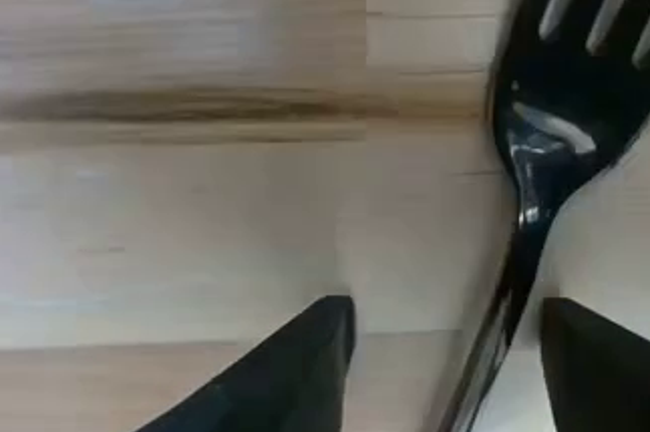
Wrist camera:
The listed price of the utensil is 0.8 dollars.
Prompt: Which way should I jog the tool to line it up with the shiny fork at (530, 207), left or right?
Response: right

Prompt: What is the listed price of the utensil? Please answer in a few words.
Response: 0.8 dollars

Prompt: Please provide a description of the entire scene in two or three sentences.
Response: A glossy black fork rests on a pale wooden surface at the right side of the view, with its tines partly cut off at the top edge. Two dark gripper fingers enter from the bottom, one on either side of the fork's handle. A darker brown streak of grain runs across the upper part of the wood.

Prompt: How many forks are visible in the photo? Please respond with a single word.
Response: One

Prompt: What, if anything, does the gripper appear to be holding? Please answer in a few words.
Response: Nothing; its jaws are open.

